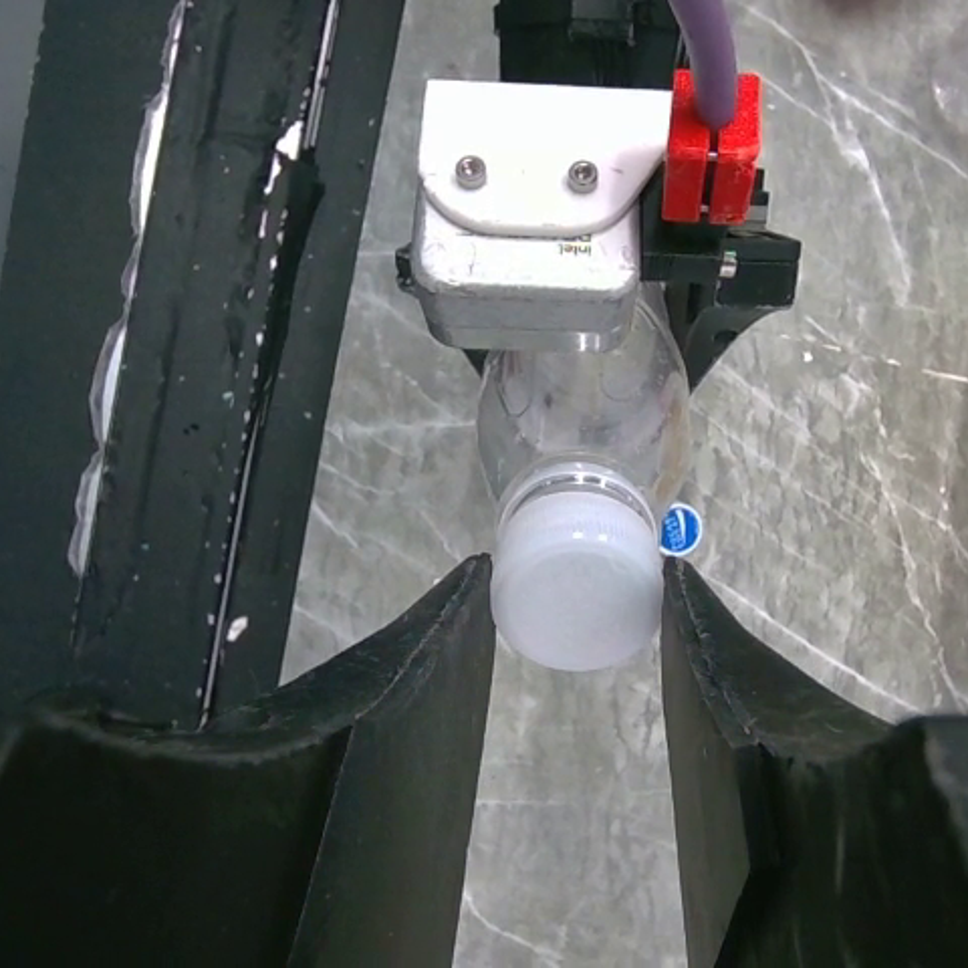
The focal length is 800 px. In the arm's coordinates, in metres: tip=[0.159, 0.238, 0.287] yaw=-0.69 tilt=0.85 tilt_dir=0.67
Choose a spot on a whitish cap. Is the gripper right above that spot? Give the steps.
Whitish cap: pixel (573, 585)
Spot straight below the gripper: (575, 577)
Error right in the image: about -0.004 m
Error up in the image: about 0.002 m
Image right, in the arm's axes = (cos(yaw), sin(yaw)) = (cos(-0.69), sin(-0.69)) = (0.771, -0.637)
Image up, in the arm's axes = (-sin(yaw), cos(yaw)) = (0.637, 0.771)
Move = error right * image right + error up * image up = -0.004 * (0.771, -0.637) + 0.002 * (0.637, 0.771) = (-0.002, 0.004) m
New position = tip + move = (0.159, 0.238) + (-0.002, 0.004) = (0.157, 0.242) m
Distance to move = sqrt((-0.002)^2 + 0.004^2) = 0.004 m
Lined up (within 0.02 m)? 0.004 < 0.02, so yes
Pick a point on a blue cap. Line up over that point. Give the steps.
Blue cap: pixel (680, 529)
Spot straight below the gripper: (575, 577)
Error right in the image: about 0.107 m
Error up in the image: about -0.022 m (measured in the arm's xy plane; from this camera angle, the point appears above the landing spot)
Image right, in the arm's axes = (cos(yaw), sin(yaw)) = (cos(-0.69), sin(-0.69)) = (0.771, -0.637)
Image up, in the arm's axes = (-sin(yaw), cos(yaw)) = (0.637, 0.771)
Move = error right * image right + error up * image up = 0.107 * (0.771, -0.637) + (-0.022) * (0.637, 0.771) = (0.068, -0.085) m
New position = tip + move = (0.159, 0.238) + (0.068, -0.085) = (0.227, 0.153) m
Distance to move = sqrt(0.068^2 + (-0.085)^2) = 0.109 m
Lined up before moving (within 0.02 m)? 0.109 >= 0.02, so no
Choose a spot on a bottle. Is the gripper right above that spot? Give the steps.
Bottle: pixel (579, 414)
Spot straight below the gripper: (575, 577)
Error right in the image: about 0.010 m
Error up in the image: about 0.032 m
Image right, in the arm's axes = (cos(yaw), sin(yaw)) = (cos(-0.69), sin(-0.69)) = (0.771, -0.637)
Image up, in the arm's axes = (-sin(yaw), cos(yaw)) = (0.637, 0.771)
Move = error right * image right + error up * image up = 0.010 * (0.771, -0.637) + 0.032 * (0.637, 0.771) = (0.028, 0.018) m
New position = tip + move = (0.159, 0.238) + (0.028, 0.018) = (0.187, 0.256) m
Distance to move = sqrt(0.028^2 + 0.018^2) = 0.033 m
Lined up (within 0.02 m)? 0.033 >= 0.02, so no
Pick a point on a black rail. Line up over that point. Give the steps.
Black rail: pixel (208, 343)
Spot straight below the gripper: (575, 577)
Error right in the image: about -0.133 m
Error up in the image: about 0.075 m
Image right, in the arm's axes = (cos(yaw), sin(yaw)) = (cos(-0.69), sin(-0.69)) = (0.771, -0.637)
Image up, in the arm's axes = (-sin(yaw), cos(yaw)) = (0.637, 0.771)
Move = error right * image right + error up * image up = -0.133 * (0.771, -0.637) + 0.075 * (0.637, 0.771) = (-0.055, 0.143) m
New position = tip + move = (0.159, 0.238) + (-0.055, 0.143) = (0.104, 0.381) m
Distance to move = sqrt((-0.055)^2 + 0.143^2) = 0.153 m
Lined up before moving (within 0.02 m)? 0.153 >= 0.02, so no
